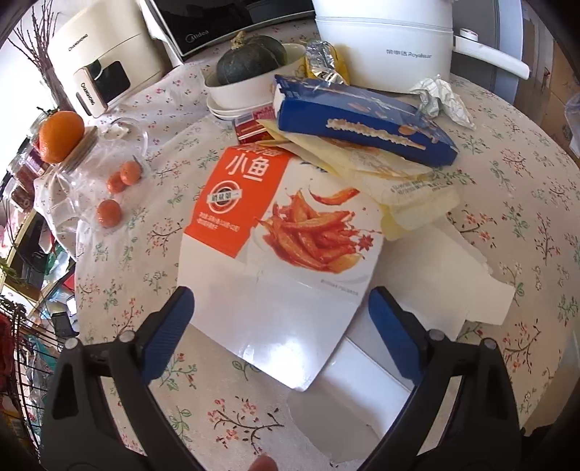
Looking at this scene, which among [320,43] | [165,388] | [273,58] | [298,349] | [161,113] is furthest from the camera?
[161,113]

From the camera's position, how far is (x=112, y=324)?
0.17 meters

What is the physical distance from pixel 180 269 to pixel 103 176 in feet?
0.92

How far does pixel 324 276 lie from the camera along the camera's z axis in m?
0.11

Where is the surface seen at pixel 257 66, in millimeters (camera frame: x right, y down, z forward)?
(-27, -193, 213)

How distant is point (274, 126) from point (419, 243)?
12.3cm

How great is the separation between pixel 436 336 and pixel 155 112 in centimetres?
49.0

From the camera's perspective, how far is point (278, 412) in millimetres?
108

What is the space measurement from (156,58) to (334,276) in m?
0.55

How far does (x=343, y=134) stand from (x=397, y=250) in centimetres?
8.6

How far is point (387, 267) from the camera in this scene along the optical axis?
4.66 inches

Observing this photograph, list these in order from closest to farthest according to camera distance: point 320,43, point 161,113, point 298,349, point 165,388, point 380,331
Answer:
point 380,331 → point 298,349 → point 165,388 → point 320,43 → point 161,113

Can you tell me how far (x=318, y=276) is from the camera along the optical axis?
10.9cm

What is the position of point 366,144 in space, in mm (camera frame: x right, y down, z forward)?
(63, -62, 148)

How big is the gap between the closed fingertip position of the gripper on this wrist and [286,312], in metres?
0.02

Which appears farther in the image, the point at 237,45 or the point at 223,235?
the point at 237,45

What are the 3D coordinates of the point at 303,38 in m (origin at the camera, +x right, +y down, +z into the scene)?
(0.049, -0.405, 0.344)

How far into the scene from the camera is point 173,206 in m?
0.24

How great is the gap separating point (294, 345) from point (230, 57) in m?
0.30

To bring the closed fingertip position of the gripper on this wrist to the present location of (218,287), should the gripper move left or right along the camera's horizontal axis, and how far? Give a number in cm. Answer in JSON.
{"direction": "left", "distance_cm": 3.7}

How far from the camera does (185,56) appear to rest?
0.28 metres

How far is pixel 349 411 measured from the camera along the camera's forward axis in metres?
0.10

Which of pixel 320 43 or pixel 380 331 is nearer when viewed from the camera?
pixel 380 331

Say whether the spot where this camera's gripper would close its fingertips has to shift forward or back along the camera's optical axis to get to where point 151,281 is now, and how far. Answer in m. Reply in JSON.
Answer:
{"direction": "forward", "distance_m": 0.058}

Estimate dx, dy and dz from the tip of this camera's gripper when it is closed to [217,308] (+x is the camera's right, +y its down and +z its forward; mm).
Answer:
(-40, 16, 0)

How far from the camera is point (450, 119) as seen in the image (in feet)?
0.66

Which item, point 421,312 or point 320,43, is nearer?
point 421,312
